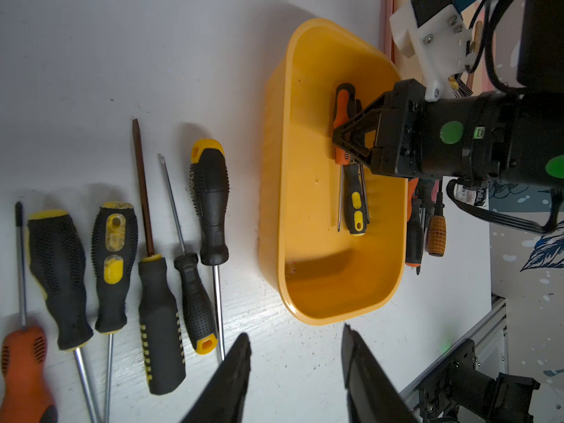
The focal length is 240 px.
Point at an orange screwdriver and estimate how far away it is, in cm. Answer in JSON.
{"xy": [27, 406], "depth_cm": 13.7}
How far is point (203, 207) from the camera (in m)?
0.19
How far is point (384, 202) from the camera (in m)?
0.28
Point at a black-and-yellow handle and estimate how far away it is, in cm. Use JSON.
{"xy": [116, 226], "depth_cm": 15.4}
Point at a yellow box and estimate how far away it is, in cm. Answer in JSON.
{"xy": [335, 274], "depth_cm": 28.7}
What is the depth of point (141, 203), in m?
0.18
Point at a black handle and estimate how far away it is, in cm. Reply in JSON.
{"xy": [158, 313], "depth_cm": 16.8}
